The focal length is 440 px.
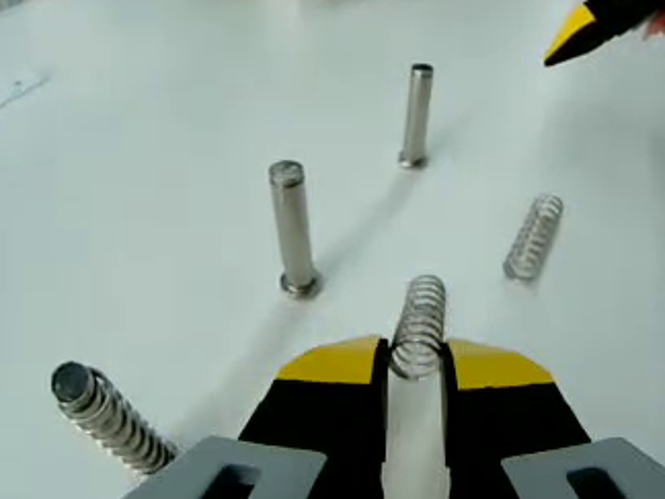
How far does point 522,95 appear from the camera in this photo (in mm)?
301

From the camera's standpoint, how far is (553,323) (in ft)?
0.52

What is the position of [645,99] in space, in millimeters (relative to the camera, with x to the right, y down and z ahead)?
(285, -126, 305)

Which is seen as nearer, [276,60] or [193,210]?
[193,210]

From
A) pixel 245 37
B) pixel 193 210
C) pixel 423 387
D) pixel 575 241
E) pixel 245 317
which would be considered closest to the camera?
pixel 423 387

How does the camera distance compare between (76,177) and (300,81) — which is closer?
(76,177)

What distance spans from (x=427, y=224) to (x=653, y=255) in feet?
0.39

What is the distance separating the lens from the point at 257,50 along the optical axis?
0.37 metres

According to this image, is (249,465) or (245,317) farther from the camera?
(245,317)

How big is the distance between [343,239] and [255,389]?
82 millimetres

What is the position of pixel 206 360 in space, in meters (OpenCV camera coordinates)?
(-0.047, 0.042, 0.154)

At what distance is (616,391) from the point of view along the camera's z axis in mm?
132

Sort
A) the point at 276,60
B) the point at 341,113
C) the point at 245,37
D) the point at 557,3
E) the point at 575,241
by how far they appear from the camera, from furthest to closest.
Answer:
1. the point at 557,3
2. the point at 245,37
3. the point at 276,60
4. the point at 341,113
5. the point at 575,241

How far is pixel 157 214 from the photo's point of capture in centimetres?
20.9

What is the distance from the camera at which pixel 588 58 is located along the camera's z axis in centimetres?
37.5

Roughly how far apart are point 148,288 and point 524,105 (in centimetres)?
28.0

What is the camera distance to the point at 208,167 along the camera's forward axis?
23.8 cm

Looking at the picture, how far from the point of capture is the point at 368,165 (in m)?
0.24

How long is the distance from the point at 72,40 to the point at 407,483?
1.829 ft

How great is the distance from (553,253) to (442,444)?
108 millimetres

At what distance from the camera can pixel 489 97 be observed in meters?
0.30

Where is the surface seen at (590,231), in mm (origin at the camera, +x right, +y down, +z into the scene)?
(129, -4, 194)

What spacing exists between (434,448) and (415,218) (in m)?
0.11
